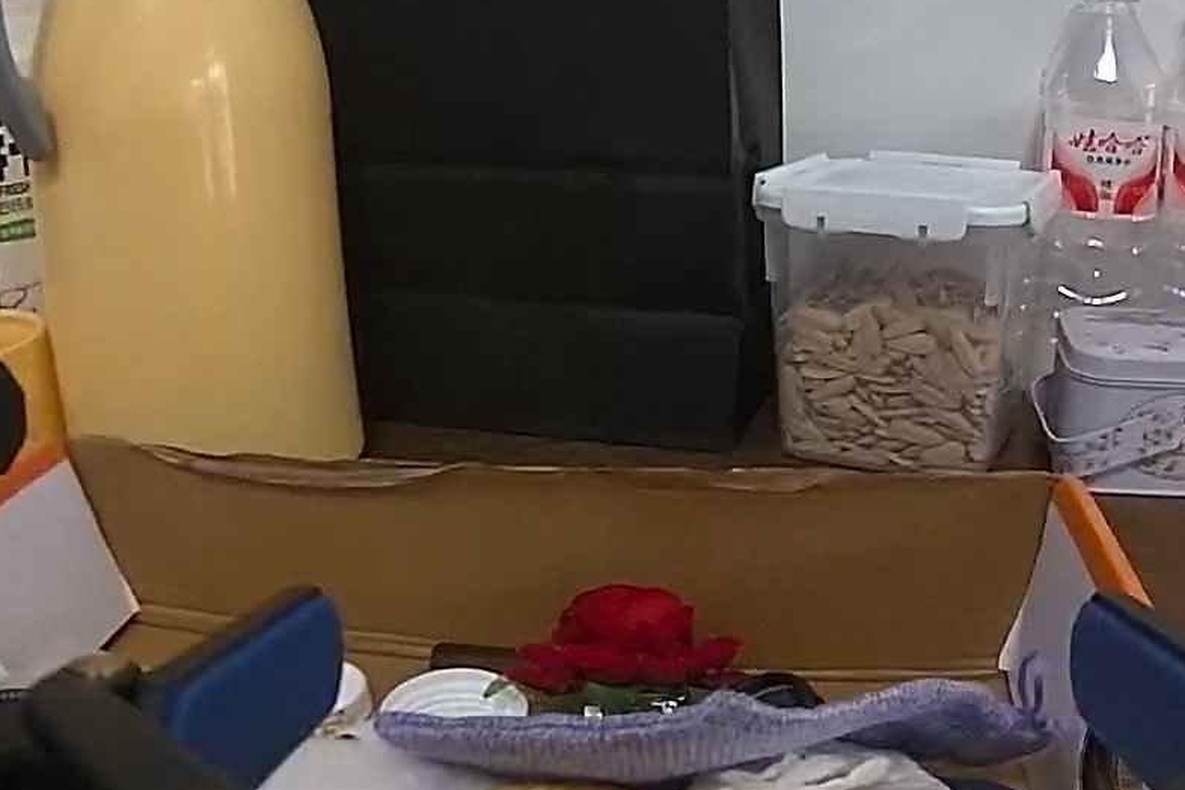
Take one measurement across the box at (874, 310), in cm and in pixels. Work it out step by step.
Real span ≈ 10.4 cm
Opposite edges: (774, 310), (1016, 310)
Span in pixels = 1016 − 774 = 242 px
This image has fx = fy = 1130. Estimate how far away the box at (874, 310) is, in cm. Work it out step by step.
Distance = focal length × real span / span in pixels = 1130 × 10.4 / 242 = 48.6 cm
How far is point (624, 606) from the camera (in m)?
0.30
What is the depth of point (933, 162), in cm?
53.5
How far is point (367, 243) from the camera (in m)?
0.54
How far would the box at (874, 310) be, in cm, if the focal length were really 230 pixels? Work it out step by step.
Distance = focal length × real span / span in pixels = 230 × 10.4 / 242 = 9.9 cm
